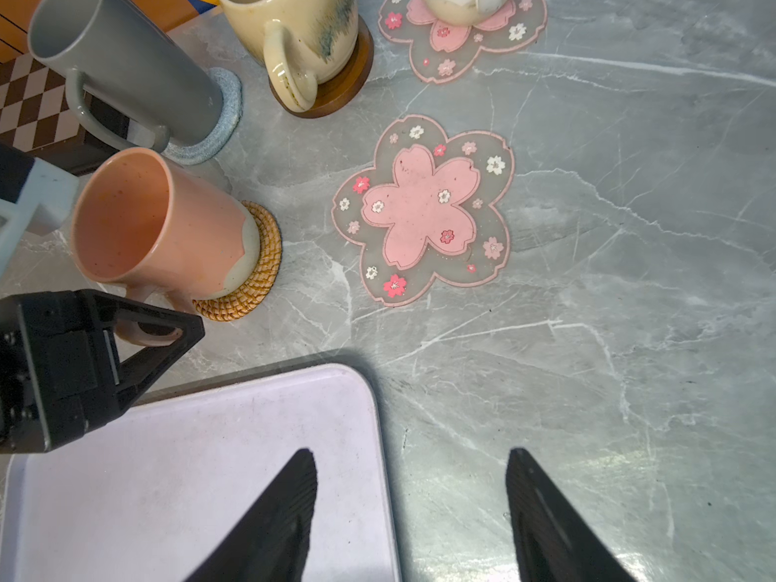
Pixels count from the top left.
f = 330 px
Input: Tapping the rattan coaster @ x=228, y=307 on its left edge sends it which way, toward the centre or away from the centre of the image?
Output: Toward the centre.
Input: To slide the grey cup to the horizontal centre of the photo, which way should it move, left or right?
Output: Right.
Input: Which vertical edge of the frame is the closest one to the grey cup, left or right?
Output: Left.
